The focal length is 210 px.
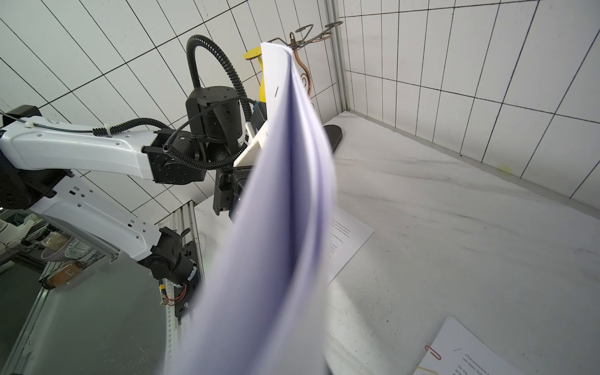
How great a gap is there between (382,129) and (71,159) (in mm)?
767

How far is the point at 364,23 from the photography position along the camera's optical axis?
0.626 metres

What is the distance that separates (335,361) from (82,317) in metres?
0.710

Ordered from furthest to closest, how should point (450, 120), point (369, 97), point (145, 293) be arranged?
point (369, 97), point (145, 293), point (450, 120)

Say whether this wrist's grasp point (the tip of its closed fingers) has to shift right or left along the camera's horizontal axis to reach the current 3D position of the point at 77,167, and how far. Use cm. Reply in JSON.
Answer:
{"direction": "left", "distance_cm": 32.0}

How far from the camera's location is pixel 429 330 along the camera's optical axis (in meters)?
0.340

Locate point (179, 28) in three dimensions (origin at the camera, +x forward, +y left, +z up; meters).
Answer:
(0.550, 0.294, 0.389)

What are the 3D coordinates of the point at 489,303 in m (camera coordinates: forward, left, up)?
(0.338, -0.320, -0.175)

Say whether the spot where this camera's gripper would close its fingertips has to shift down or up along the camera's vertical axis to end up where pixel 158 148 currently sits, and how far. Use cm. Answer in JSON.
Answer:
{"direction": "up", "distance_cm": 10.4}

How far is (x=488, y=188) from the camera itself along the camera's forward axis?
1.522 ft

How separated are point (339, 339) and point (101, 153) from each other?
1.547ft

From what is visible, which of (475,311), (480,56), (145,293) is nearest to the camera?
(475,311)

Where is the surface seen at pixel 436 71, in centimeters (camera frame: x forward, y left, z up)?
(51.4, -35.6, 26.6)

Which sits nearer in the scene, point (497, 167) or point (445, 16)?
point (445, 16)

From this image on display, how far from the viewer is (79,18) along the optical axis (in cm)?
46.2

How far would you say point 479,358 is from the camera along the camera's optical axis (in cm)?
30.2

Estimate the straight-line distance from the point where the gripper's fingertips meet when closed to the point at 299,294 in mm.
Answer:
17

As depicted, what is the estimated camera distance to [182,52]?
0.576 metres

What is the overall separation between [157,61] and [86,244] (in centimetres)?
61.5

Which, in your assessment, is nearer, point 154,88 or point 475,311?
point 475,311

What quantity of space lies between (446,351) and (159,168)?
1.659 ft

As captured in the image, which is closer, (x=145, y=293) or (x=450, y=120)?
(x=450, y=120)

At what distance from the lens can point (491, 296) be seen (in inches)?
13.49

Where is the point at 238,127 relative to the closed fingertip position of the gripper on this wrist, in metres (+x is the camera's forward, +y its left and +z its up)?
(0.204, 0.076, 0.131)

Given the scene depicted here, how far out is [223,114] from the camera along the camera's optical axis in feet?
0.926

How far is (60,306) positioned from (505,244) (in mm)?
1169

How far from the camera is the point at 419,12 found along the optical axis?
481mm
